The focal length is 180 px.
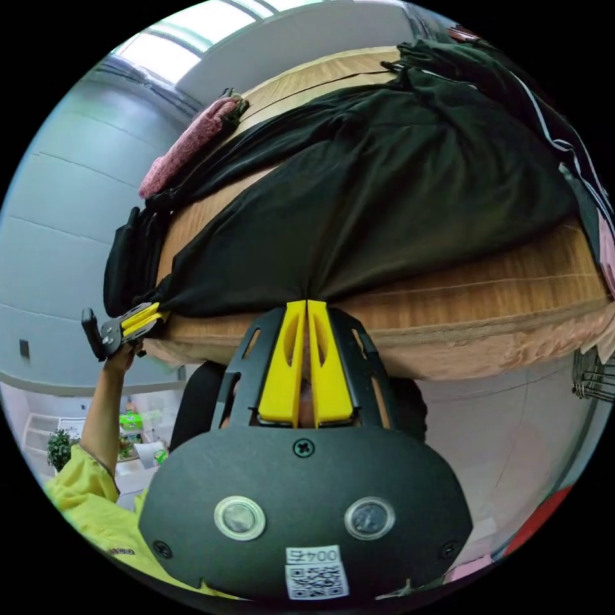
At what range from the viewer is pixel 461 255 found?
4.41 inches

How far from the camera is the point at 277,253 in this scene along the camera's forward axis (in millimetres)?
203

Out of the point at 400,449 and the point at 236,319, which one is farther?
the point at 236,319

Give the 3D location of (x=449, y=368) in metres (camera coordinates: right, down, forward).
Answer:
(0.140, 0.058, 0.138)

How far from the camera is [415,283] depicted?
13.7cm

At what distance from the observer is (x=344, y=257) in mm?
161

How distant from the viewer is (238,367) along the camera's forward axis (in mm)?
75

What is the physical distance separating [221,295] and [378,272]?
0.680ft

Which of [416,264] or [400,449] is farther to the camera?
[416,264]

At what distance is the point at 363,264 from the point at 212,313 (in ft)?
0.72

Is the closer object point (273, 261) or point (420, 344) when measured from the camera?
point (420, 344)

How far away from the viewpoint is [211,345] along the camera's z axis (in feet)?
0.86

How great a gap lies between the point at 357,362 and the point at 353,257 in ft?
0.36

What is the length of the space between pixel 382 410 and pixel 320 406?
0.03m

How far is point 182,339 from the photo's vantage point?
11.69 inches

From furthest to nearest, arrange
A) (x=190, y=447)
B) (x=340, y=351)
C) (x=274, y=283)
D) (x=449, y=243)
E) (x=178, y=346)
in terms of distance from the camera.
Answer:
1. (x=178, y=346)
2. (x=274, y=283)
3. (x=449, y=243)
4. (x=340, y=351)
5. (x=190, y=447)

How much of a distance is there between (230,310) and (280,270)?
9.6 cm

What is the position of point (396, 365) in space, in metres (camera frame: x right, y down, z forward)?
(0.086, 0.056, 0.157)

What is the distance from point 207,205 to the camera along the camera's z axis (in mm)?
355

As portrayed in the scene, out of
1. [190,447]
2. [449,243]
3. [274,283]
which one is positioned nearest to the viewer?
[190,447]

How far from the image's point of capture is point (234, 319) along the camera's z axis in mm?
239

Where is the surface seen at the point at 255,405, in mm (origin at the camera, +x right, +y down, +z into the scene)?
(-20, 37, 61)

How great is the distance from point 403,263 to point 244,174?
0.36 m
